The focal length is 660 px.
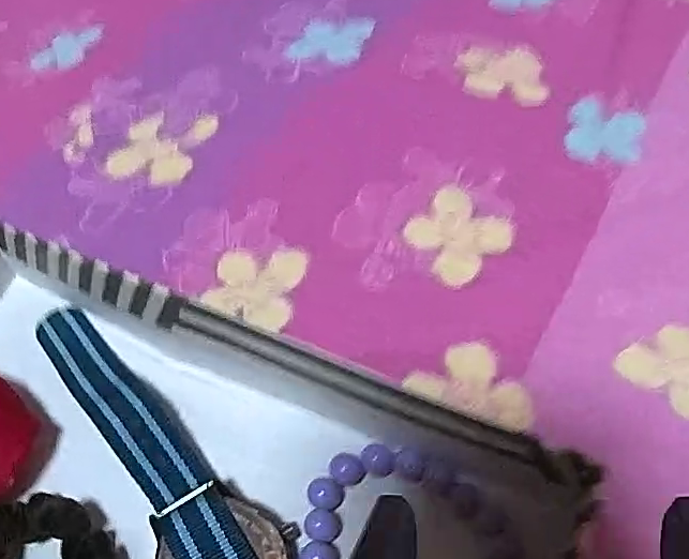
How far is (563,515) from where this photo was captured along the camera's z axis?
0.549 ft

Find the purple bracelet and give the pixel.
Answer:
[349,488]

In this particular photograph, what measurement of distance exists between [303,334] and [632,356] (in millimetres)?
107

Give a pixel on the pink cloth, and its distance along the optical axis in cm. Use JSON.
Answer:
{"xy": [630, 122], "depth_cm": 25.8}

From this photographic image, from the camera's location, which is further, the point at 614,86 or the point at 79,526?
the point at 614,86

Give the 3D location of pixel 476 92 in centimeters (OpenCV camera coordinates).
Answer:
(5.3, -8.1, 27.3)

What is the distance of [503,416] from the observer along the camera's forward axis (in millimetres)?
191

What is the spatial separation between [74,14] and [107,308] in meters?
0.235

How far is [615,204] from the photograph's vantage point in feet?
0.764

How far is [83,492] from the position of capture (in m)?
0.190

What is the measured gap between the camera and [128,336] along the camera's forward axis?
21.5 centimetres

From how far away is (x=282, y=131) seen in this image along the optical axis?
0.884 feet

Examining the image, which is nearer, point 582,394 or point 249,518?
point 249,518

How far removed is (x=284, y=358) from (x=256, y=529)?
4.6 centimetres

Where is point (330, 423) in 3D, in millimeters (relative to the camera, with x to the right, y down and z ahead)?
(-5, 42, 191)

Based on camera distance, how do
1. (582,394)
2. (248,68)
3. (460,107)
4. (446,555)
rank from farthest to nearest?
1. (248,68)
2. (460,107)
3. (582,394)
4. (446,555)

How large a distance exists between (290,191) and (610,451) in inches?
5.81

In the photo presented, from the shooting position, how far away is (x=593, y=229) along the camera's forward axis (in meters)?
0.227

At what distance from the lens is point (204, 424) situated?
0.648 feet
